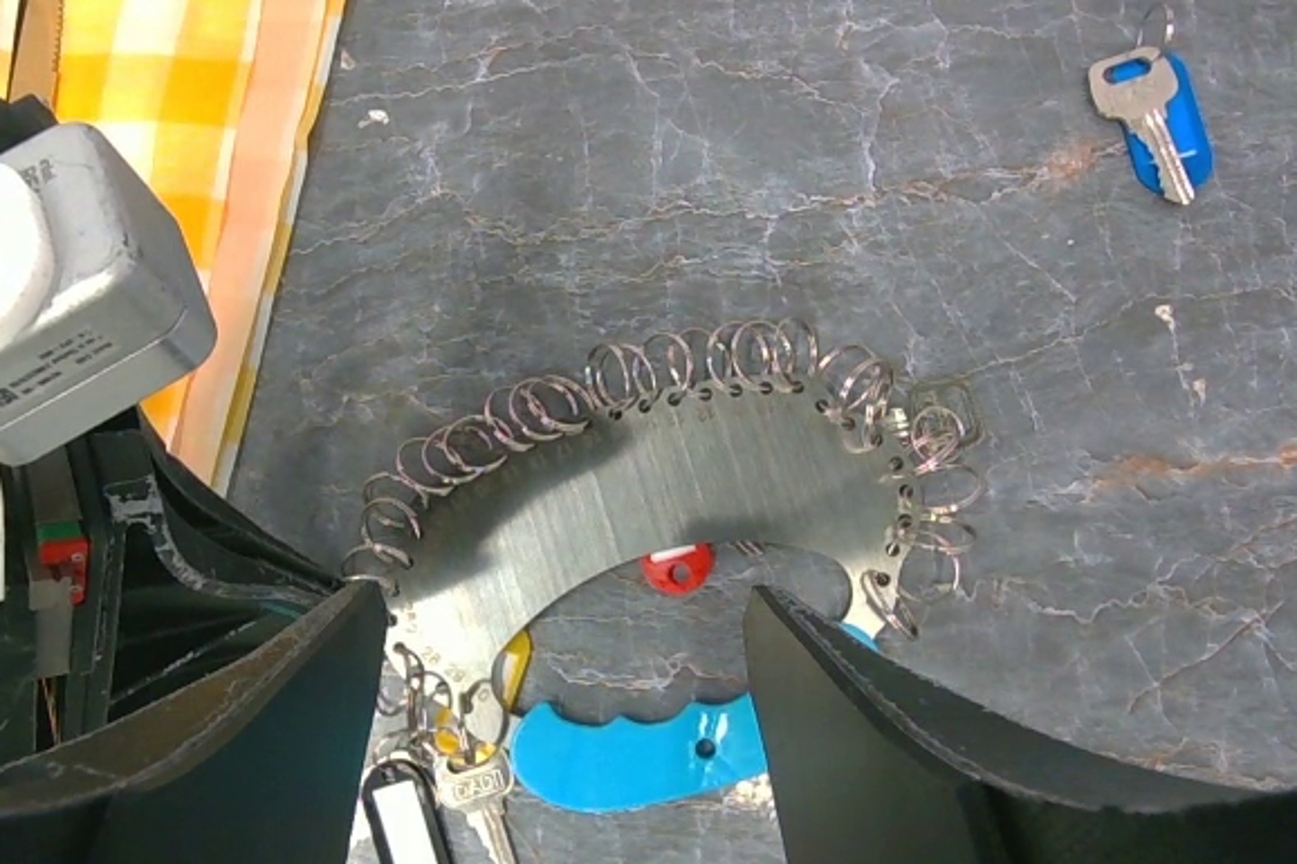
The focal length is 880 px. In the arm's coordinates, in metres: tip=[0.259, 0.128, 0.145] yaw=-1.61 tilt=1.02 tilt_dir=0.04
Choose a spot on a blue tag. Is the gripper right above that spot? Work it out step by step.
Blue tag: at (1185, 120)
Spot straight below the gripper: (625, 609)
Error right in the picture ≈ 0.178 m
Error up in the picture ≈ 0.150 m
Picture right, in the arm's axes = (cos(yaw), sin(yaw)) = (cos(-1.61), sin(-1.61)) = (-0.039, -0.999)
Picture up, in the arm's axes = (-sin(yaw), cos(yaw)) = (0.999, -0.039)
Move = error right × picture right + error up × picture up = 0.178 × (-0.039, -0.999) + 0.150 × (0.999, -0.039) = (0.143, -0.184) m
Target = tip + move = (0.259, 0.128) + (0.143, -0.184) = (0.402, -0.056) m
Length of the move = √(0.143² + (-0.184)²) = 0.233 m
Lined up (within 0.02 m)? 0.233 ≥ 0.02, so no
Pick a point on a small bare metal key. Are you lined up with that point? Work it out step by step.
Small bare metal key: at (1141, 99)
Spot straight below the gripper: (625, 609)
Error right in the picture ≈ 0.166 m
Error up in the picture ≈ 0.158 m
Picture right, in the arm's axes = (cos(yaw), sin(yaw)) = (cos(-1.61), sin(-1.61)) = (-0.039, -0.999)
Picture up, in the arm's axes = (-sin(yaw), cos(yaw)) = (0.999, -0.039)
Move = error right × picture right + error up × picture up = 0.166 × (-0.039, -0.999) + 0.158 × (0.999, -0.039) = (0.151, -0.172) m
Target = tip + move = (0.259, 0.128) + (0.151, -0.172) = (0.410, -0.044) m
Length of the move = √(0.151² + (-0.172)²) = 0.229 m
Lined up (within 0.02 m)? 0.229 ≥ 0.02, so no
